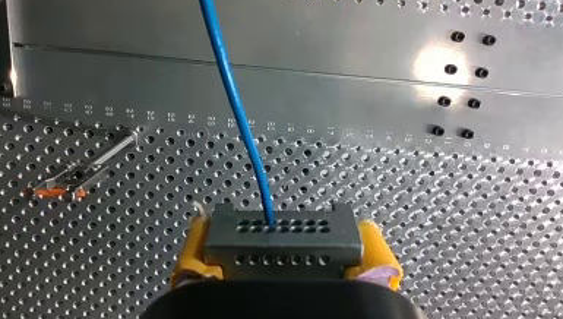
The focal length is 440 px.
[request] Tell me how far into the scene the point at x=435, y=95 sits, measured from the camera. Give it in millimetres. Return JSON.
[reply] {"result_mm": 437}
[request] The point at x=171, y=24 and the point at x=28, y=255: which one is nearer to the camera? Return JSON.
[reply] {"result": "point at x=171, y=24"}
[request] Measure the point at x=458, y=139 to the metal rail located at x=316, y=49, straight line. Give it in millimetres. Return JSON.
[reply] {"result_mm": 171}
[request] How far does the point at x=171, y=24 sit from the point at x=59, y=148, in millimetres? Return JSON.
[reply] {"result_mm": 171}
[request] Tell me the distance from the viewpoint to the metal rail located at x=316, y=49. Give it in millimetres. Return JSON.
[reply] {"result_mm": 422}
